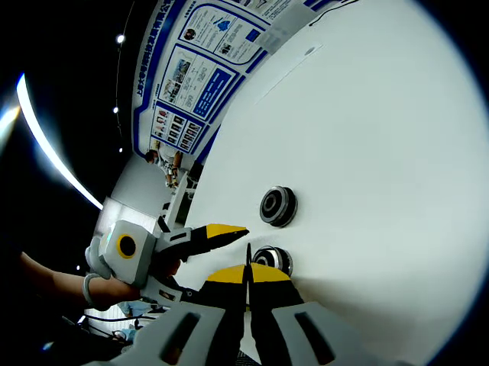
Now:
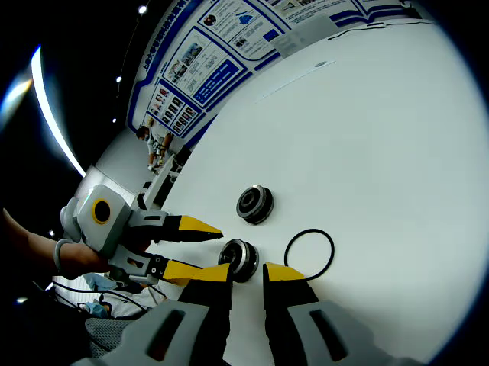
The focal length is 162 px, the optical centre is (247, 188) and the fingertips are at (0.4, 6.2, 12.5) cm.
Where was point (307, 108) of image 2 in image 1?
[308, 97]
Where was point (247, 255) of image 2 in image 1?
[280, 260]
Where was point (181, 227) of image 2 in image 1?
[209, 235]
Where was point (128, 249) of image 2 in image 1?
[159, 281]
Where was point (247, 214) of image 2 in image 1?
[272, 219]
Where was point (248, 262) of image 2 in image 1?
[282, 267]
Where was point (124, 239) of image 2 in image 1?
[154, 266]
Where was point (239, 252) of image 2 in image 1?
[271, 259]
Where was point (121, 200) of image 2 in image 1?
[143, 231]
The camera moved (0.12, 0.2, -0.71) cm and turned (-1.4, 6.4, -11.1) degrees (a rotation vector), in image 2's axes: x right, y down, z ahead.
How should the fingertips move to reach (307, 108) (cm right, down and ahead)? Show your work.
In image 1: (308, 97)
Lens distortion: too large to triangulate
Estimated depth ~ 23.4 cm
Right of the camera ~ 10.0 cm
Down from the camera ~ -13.3 cm
From the fingertips = (right, down, depth) - fingertips = (10.0, -13.3, 23.4) - (0.4, 6.2, 12.5) = (9.6, -19.5, 10.9) cm
Between the fingers? no
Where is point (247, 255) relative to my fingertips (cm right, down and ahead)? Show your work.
In image 1: (280, 260)
Lens distortion: small
Corrected for the turn = (280, 260) rotated by (1.4, -6.4, 11.1) degrees = (248, 258)
Disparity in y = 258 - 255 = 3 px, too small to triangulate
Estimated depth ~ 13.7 cm
Right of the camera ~ 0.0 cm
Down from the camera ~ 6.0 cm
From the fingertips = (right, down, depth) - fingertips = (0.0, 6.0, 13.7) - (0.4, 6.2, 12.5) = (-0.4, -0.2, 1.2) cm
Between the fingers? maybe
